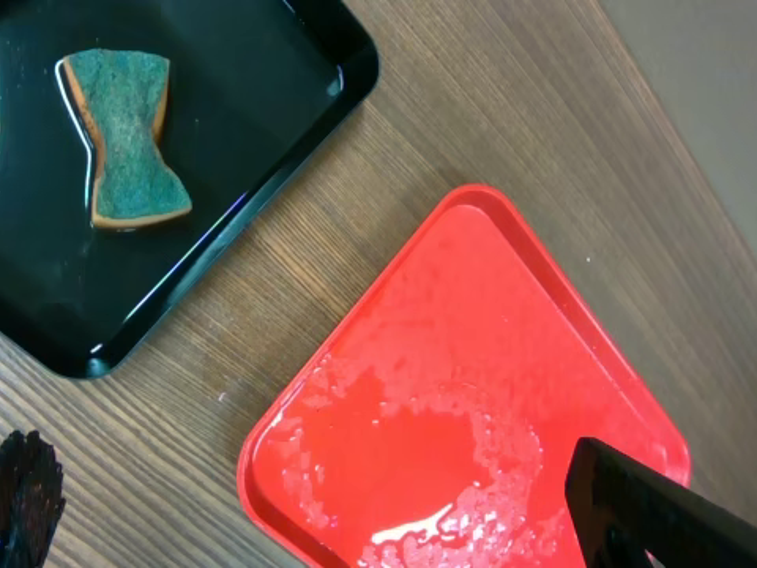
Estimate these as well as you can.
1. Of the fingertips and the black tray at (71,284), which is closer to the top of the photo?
The black tray at (71,284)
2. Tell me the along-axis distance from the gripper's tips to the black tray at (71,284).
191 millimetres
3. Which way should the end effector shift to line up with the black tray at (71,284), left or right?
Left
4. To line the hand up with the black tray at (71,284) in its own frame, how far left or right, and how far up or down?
Left: 138 millimetres / down: 56 millimetres
